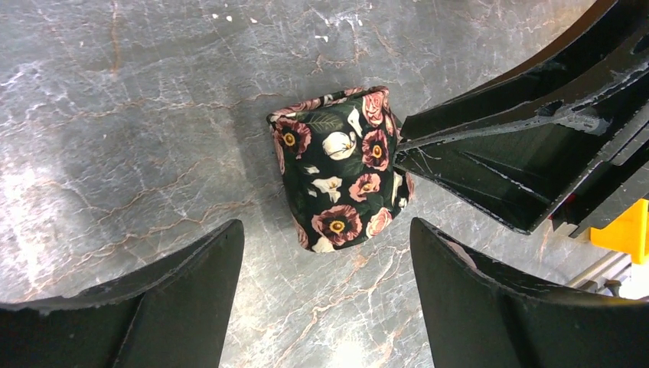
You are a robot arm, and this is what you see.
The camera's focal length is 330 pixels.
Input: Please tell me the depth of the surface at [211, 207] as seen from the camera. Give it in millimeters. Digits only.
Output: 176
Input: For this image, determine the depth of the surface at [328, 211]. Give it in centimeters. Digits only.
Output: 16.0
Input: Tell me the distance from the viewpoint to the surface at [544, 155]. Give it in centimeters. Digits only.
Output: 15.3
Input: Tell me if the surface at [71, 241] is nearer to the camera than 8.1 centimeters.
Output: no
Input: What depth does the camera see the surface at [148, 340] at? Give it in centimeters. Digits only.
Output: 7.1
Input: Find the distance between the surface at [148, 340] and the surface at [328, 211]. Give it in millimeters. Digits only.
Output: 99
